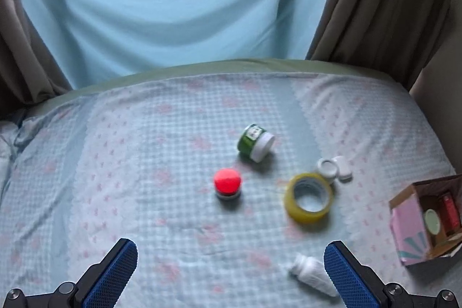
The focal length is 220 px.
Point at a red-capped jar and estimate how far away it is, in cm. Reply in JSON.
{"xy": [227, 184], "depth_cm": 42.0}
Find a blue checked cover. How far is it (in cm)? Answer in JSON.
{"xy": [159, 160], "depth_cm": 48.3}
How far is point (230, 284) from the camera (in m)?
0.366
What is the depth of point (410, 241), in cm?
35.3
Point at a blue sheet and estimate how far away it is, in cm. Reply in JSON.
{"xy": [167, 12], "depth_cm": 65.2}
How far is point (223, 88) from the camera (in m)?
0.597
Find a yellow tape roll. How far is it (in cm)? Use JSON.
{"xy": [308, 198], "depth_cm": 45.3}
